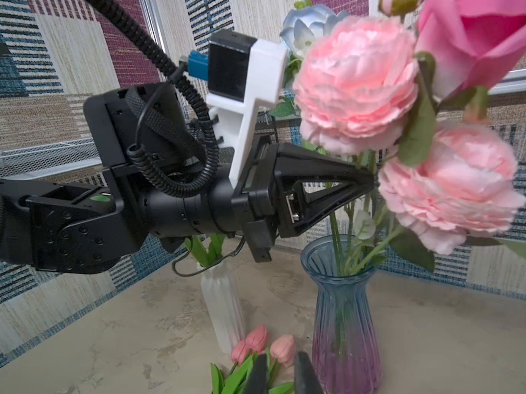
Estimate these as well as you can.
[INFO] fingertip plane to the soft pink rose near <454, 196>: 0.069 meters
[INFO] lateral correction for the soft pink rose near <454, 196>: right
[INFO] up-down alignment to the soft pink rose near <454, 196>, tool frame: 0.039 meters up
